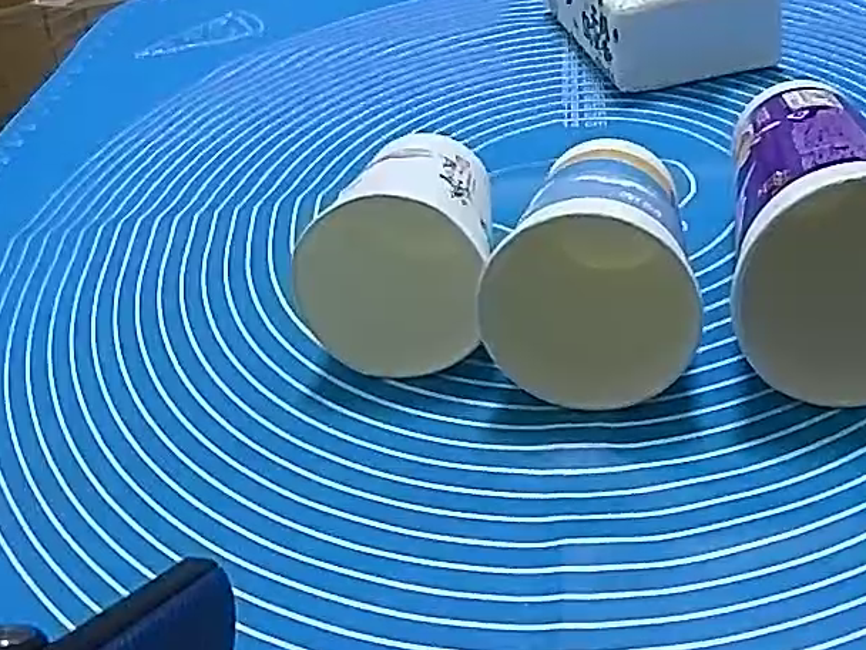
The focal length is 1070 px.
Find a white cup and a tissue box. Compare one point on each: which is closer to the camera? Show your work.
White cup: pixel (591, 297), depth ≈ 32.2 cm
Tissue box: pixel (655, 33), depth ≈ 50.6 cm
Comparison: 32.2 < 50.6
Closer: white cup
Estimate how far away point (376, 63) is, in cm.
57.9
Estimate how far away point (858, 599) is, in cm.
27.7
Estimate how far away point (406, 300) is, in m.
0.345
